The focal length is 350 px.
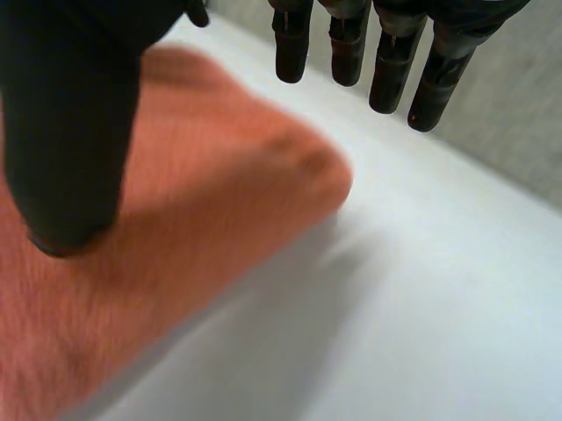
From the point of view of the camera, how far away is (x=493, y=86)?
50.7 cm

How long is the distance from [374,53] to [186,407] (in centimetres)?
62.0

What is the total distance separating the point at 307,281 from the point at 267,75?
1.394 ft

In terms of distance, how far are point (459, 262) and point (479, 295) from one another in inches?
1.27

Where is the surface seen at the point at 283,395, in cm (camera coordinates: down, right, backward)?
(7.9, 0.2, -14.4)

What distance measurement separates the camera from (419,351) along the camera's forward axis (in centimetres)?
18.7

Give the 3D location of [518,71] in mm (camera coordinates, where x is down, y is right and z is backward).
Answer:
(-193, 340, -484)

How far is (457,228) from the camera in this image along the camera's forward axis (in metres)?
0.322

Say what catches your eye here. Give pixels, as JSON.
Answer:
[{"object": "cloth", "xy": [175, 246]}]

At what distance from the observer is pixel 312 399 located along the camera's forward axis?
0.146m

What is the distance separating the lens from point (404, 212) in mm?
309

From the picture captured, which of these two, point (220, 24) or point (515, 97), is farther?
point (220, 24)

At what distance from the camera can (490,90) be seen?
0.511m

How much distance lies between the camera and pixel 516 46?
479 millimetres

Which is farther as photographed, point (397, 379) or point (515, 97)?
point (515, 97)

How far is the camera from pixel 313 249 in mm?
225

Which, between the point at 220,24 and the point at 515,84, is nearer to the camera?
the point at 515,84

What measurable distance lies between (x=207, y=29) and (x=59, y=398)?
0.694 m
